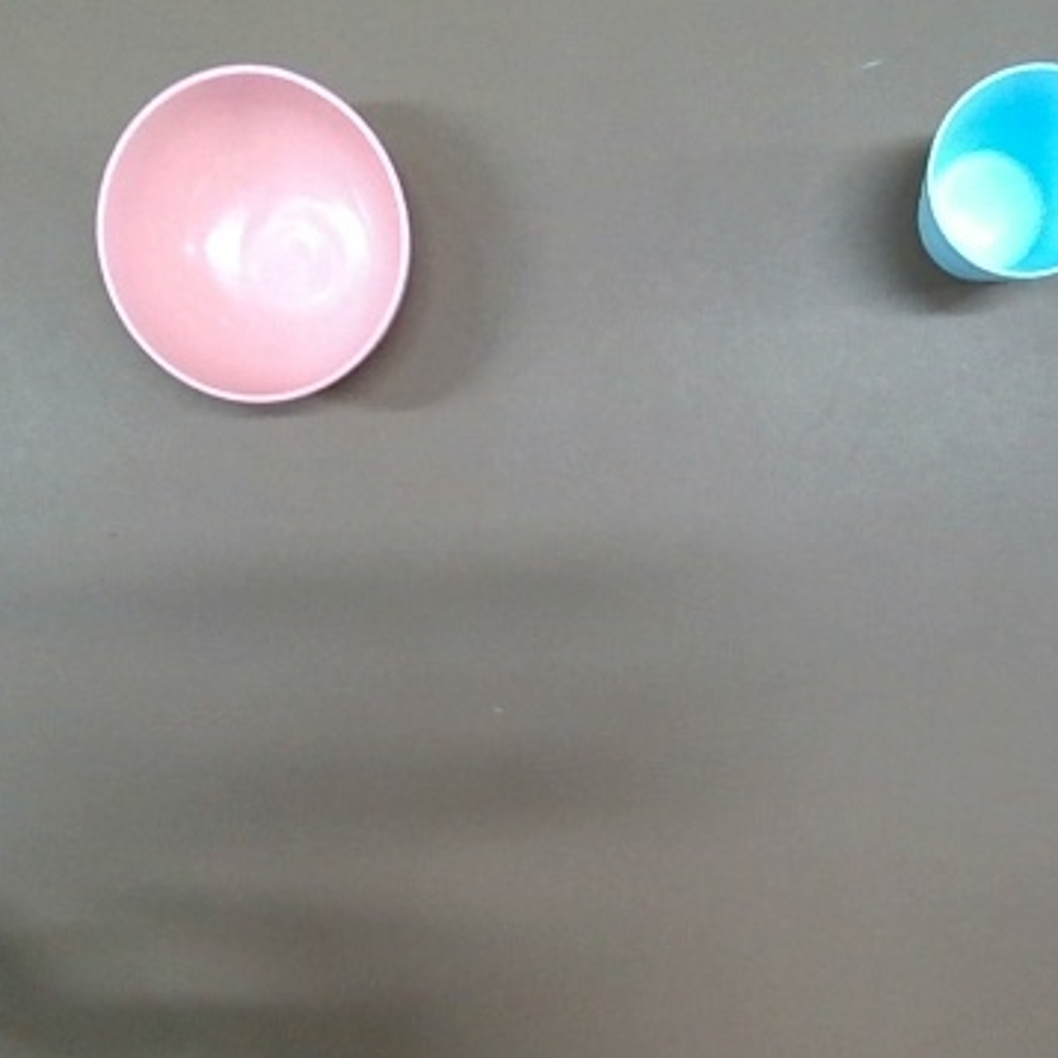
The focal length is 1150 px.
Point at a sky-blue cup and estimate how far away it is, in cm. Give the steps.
Location: (1029, 179)
Edges: (1026, 66), (1026, 277)
Size in pixels = 277 - 66 = 211 px
Real size ~ 8.2 cm
Distance = focal length * real size / size in pixels = 1150 * 8.2 / 211 = 44.7 cm
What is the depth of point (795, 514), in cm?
53.2
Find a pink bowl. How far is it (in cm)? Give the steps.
Location: (253, 208)
Edges: (253, 66), (253, 401)
Size in pixels = 401 - 66 = 335 px
Real size ~ 13.5 cm
Distance = focal length * real size / size in pixels = 1150 * 13.5 / 335 = 46.3 cm
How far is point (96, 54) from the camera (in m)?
0.52
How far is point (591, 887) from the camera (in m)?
0.57
